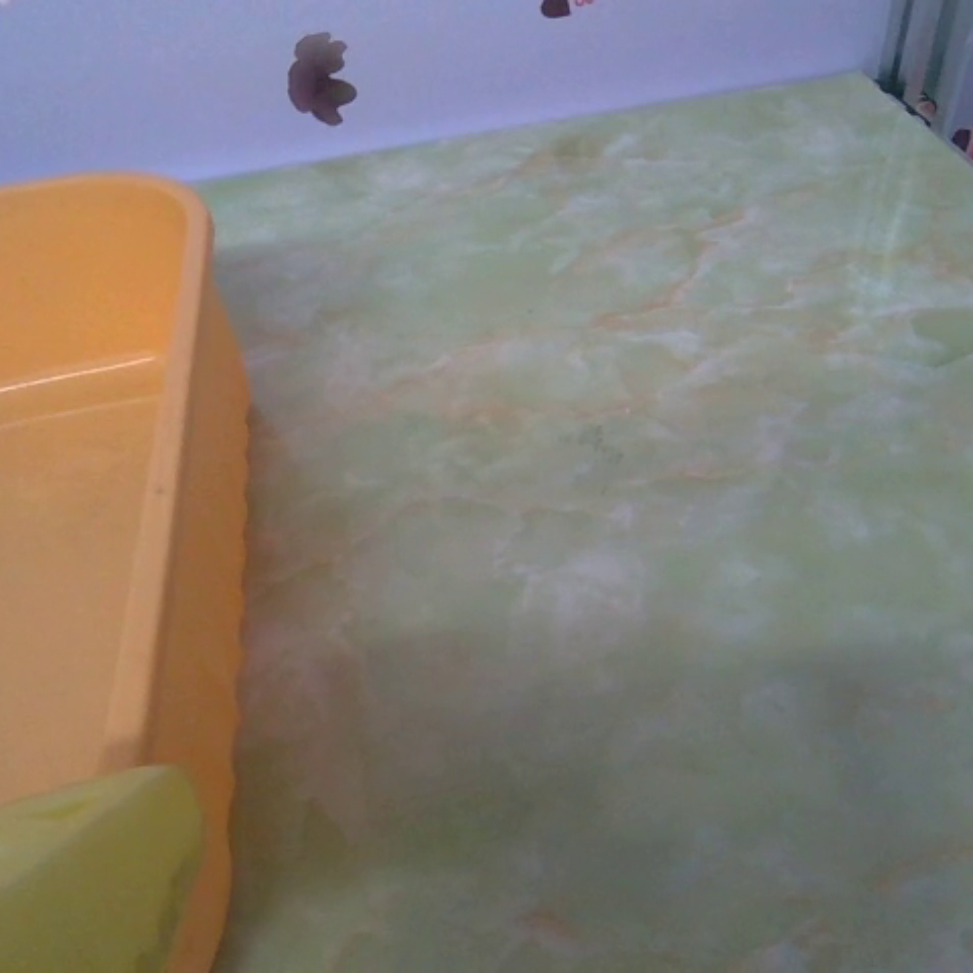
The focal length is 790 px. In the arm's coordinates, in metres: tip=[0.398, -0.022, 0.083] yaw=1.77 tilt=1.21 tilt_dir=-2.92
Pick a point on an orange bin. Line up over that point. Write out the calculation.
Orange bin: pixel (63, 548)
Spot straight below the gripper: (618, 957)
Error right in the picture ≈ -0.147 m
Error up in the picture ≈ 0.102 m
Picture right, in the arm's axes = (cos(yaw), sin(yaw)) = (cos(1.77), sin(1.77)) = (-0.198, 0.980)
Picture up, in the arm's axes = (-sin(yaw), cos(yaw)) = (-0.980, -0.198)
Move = error right * picture right + error up * picture up = -0.147 * (-0.198, 0.980) + 0.102 * (-0.980, -0.198) = (-0.071, -0.164) m
Goal = tip + move = (0.398, -0.022) + (-0.071, -0.164) = (0.327, -0.186) m
Distance to move = sqrt((-0.071)^2 + (-0.164)^2) = 0.179 m
Lined up before moving (within 0.02 m)? 0.179 >= 0.02, so no
